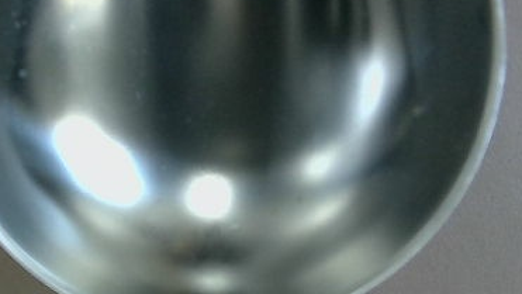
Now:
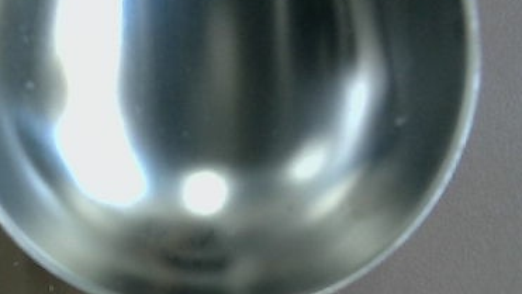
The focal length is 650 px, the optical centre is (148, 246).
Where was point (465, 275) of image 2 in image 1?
out of view
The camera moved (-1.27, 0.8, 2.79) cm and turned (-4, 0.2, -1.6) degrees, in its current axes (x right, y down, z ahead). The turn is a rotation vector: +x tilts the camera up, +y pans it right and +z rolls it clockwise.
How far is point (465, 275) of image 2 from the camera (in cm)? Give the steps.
Match in image 1: out of view, so can't triangulate
Depth ~ 17.2 cm
